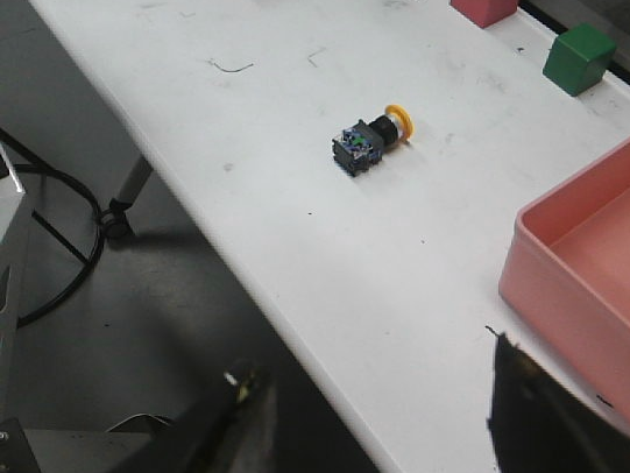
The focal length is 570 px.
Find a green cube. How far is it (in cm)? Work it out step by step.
Pixel: (580, 55)
Endpoints: (553, 43), (603, 74)
Apparent size = sqrt((603 - 553)^2 + (74 - 43)^2) = 59 px
Actual size: about 6.4 cm
Depth = focal length * actual size / apparent size = 570 * 6.4 / 59 = 61.8 cm
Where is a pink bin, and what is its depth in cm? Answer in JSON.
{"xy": [624, 268], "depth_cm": 50.3}
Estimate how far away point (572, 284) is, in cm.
39.0
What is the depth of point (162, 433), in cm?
8.5
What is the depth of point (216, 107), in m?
0.58
